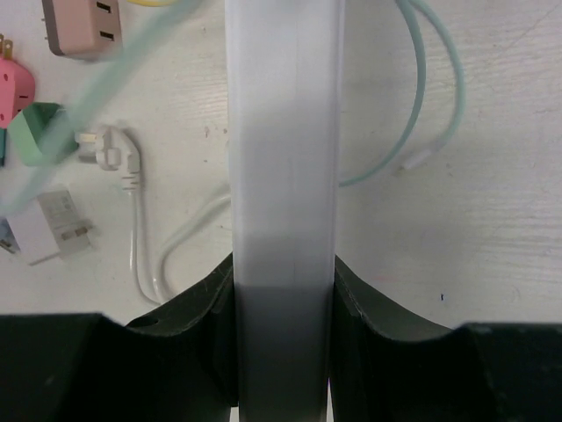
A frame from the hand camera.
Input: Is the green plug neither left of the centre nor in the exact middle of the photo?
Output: no
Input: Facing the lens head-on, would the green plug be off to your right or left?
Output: right
